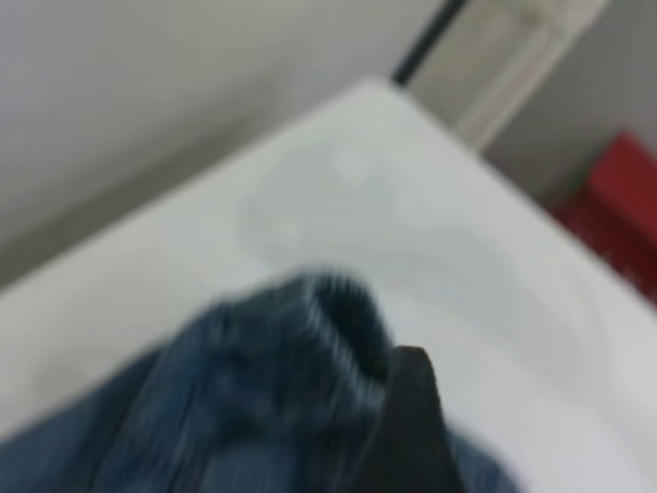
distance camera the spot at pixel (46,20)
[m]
0.337
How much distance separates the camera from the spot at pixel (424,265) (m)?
0.472
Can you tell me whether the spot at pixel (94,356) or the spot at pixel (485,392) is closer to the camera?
spot at pixel (94,356)
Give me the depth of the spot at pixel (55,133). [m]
0.412
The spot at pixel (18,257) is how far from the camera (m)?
0.482
